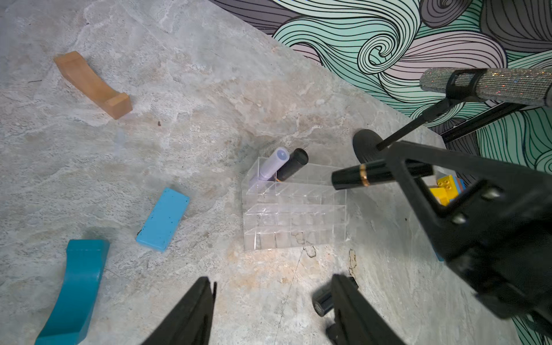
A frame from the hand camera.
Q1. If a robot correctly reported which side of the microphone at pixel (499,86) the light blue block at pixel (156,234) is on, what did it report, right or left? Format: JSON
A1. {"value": "left"}

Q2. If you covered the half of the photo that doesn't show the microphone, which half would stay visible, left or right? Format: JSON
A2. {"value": "right"}

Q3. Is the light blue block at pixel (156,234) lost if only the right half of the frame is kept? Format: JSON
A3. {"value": "yes"}

